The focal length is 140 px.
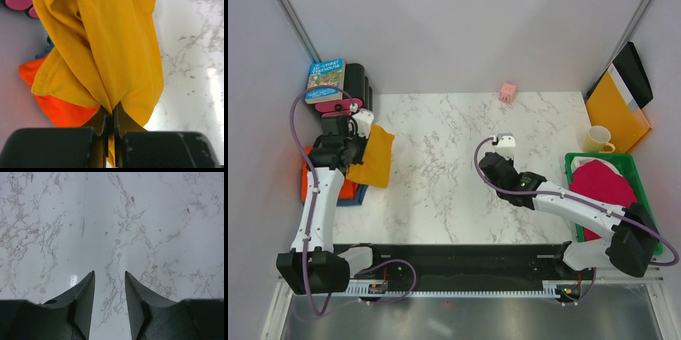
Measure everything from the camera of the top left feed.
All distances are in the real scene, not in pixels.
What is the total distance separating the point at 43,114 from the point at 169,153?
0.423 m

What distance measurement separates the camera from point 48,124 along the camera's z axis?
39.6cm

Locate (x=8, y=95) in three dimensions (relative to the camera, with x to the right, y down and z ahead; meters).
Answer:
(-0.241, 0.026, 0.311)

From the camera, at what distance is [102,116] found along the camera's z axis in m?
0.095

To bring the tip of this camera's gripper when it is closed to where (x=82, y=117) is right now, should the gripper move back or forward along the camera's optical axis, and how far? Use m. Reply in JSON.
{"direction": "forward", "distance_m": 0.198}

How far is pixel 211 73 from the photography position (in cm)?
30.2

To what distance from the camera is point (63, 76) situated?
107 millimetres

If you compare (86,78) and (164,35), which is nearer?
(86,78)

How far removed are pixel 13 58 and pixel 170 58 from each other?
0.386 metres

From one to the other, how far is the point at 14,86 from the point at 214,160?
1.304ft

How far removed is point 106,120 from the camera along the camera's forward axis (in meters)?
0.089

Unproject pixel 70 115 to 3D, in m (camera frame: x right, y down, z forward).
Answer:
(-0.112, 0.078, 0.351)

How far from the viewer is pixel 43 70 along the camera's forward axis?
103mm

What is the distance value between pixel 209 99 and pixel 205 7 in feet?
0.663

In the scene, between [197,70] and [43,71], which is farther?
[197,70]

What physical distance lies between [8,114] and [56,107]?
10.0cm

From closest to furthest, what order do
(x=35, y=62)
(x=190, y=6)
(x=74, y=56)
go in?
(x=74, y=56) < (x=190, y=6) < (x=35, y=62)

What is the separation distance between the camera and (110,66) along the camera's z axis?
107 millimetres

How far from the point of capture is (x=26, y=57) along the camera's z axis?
377mm

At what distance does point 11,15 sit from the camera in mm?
362

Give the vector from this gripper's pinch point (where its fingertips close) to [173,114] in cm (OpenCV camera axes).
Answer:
(14.7, 5.4, 18.7)

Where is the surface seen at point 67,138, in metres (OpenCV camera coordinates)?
(-0.011, 0.013, 0.032)

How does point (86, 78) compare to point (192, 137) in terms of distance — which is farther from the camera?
point (86, 78)

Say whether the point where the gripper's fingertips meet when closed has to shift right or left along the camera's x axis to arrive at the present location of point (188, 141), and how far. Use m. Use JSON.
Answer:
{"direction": "right", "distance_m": 0.019}

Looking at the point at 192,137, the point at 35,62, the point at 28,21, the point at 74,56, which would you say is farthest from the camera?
the point at 28,21

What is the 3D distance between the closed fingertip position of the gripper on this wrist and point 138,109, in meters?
0.036

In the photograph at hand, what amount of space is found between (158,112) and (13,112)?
34.8 centimetres
